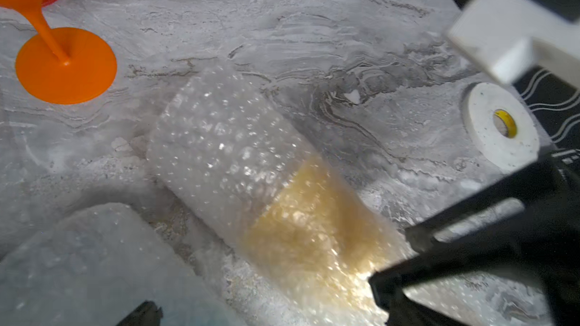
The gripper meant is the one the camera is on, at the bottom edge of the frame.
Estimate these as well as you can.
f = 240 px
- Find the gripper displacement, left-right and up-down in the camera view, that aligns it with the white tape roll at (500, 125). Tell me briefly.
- Roughly 32.8cm to the right and 0.1cm up.
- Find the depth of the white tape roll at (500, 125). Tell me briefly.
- Close to 35.2cm.
